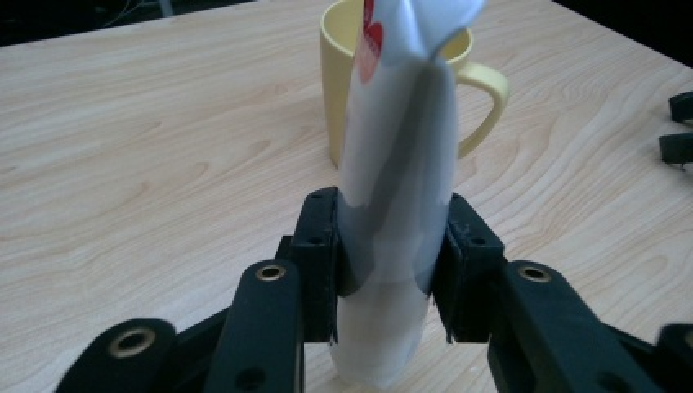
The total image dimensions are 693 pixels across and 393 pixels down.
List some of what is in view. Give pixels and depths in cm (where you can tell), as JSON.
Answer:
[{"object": "yellow mug", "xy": [342, 90]}, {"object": "white packet", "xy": [401, 164], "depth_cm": 6.6}]

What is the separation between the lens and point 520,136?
303 millimetres

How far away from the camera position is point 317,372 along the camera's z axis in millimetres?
180

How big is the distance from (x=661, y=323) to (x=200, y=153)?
32.1cm

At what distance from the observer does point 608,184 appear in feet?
0.90

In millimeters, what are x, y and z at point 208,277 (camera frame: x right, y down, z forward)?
(-82, 47, 208)

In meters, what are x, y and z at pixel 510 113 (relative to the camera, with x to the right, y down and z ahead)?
(0.150, -0.076, 0.323)

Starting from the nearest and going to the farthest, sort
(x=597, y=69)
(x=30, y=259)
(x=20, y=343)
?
(x=20, y=343) → (x=30, y=259) → (x=597, y=69)

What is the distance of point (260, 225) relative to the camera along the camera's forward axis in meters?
0.23

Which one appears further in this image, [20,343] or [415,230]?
[20,343]

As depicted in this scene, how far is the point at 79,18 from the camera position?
1.28 meters

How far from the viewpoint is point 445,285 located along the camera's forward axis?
0.08m

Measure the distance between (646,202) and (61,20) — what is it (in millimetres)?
1813

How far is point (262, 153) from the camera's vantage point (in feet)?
0.90

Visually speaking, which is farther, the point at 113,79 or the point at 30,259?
the point at 113,79

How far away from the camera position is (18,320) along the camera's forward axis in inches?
7.34

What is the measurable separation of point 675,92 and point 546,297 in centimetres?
44.7

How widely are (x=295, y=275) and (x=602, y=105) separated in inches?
15.33
